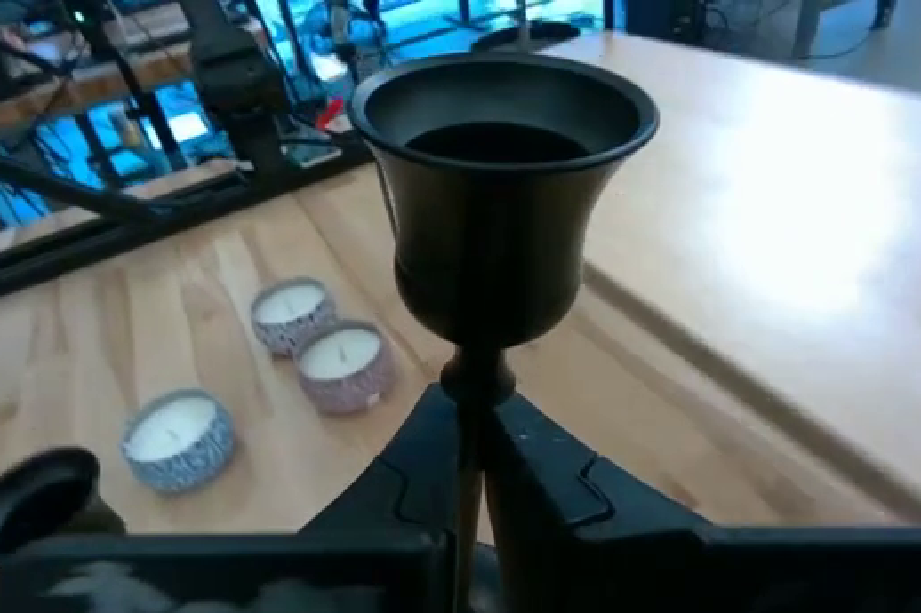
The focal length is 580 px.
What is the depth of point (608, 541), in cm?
5.3
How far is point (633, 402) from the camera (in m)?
0.34
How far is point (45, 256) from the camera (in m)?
0.59
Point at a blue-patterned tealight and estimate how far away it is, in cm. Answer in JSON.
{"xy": [176, 445], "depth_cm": 32.8}
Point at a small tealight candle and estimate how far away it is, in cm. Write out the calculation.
Pixel: (344, 358)
Opposite edges: (301, 382), (390, 352)
Size in the image = sqrt((390 - 301)**2 + (382 - 352)**2) = 94 px
Actual size ~ 5.8 cm
Distance from the camera = focal length * actual size / size in the image = 580 * 5.8 / 94 = 35.8 cm
